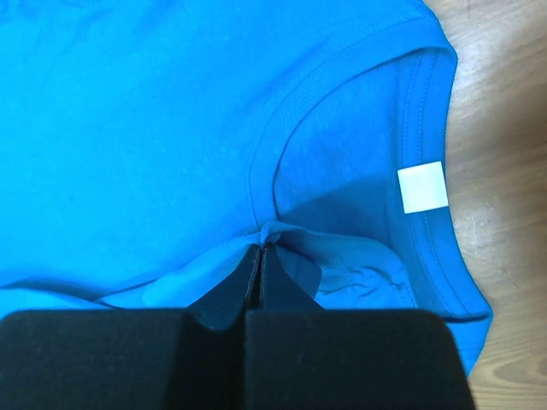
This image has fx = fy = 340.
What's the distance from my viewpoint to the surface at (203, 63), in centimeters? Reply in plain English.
Depth: 22.2 centimetres.
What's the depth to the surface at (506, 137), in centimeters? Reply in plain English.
Somewhere near 17.5 centimetres.
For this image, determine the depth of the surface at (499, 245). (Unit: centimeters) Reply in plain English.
The depth is 18.9 centimetres.
